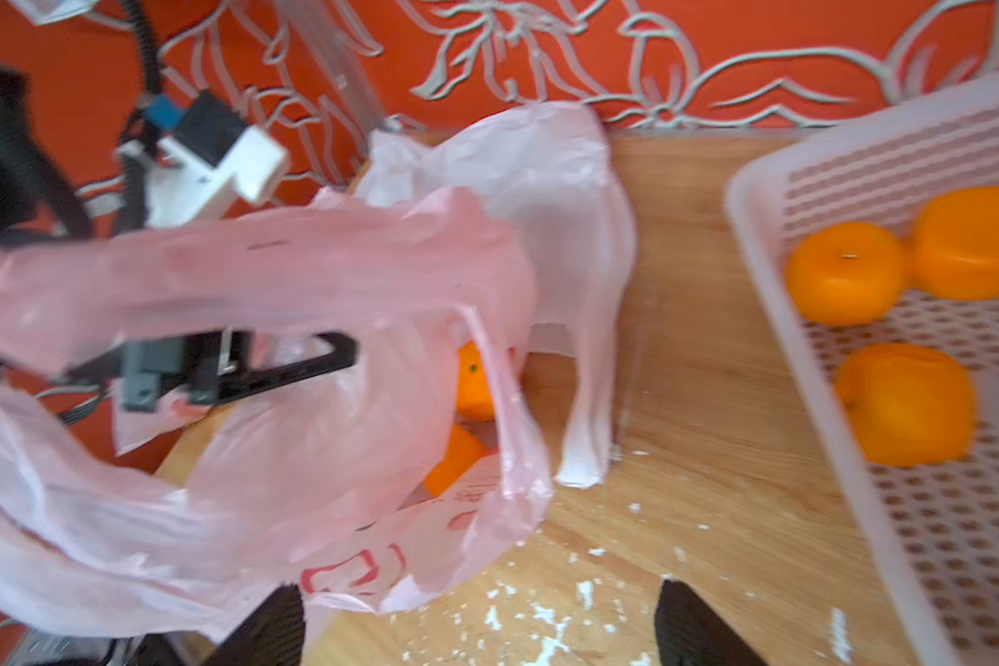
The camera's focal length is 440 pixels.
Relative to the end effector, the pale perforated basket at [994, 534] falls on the right.
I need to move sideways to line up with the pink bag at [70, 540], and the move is 182 mm left.
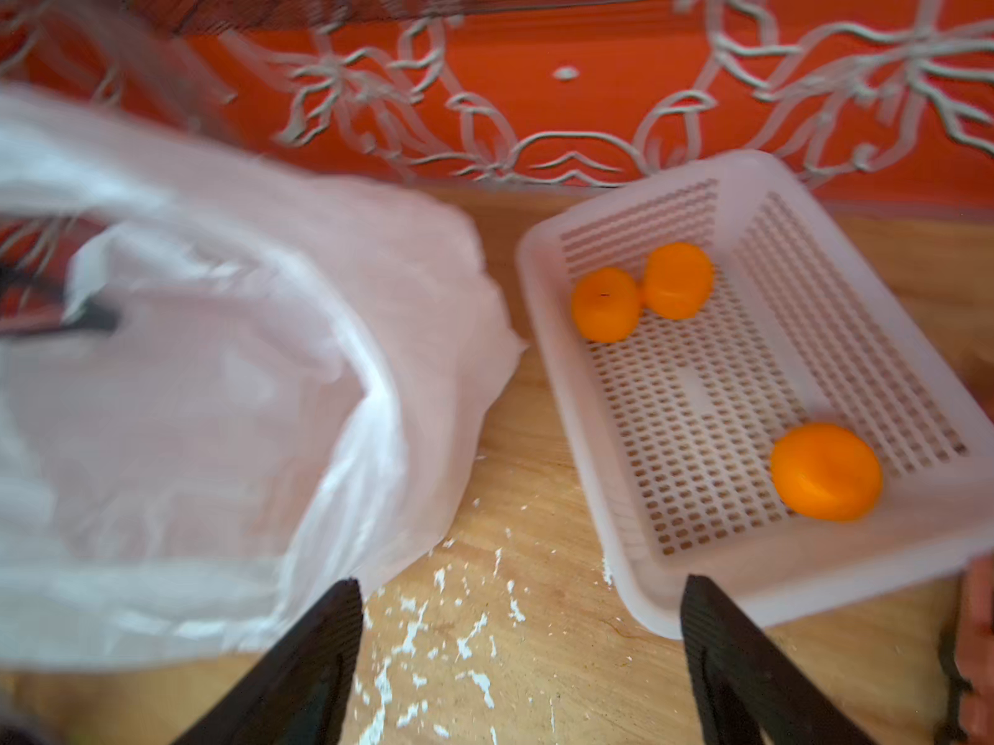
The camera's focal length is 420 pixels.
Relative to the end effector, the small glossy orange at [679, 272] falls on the right.
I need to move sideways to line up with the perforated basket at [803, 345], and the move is 265 mm right.
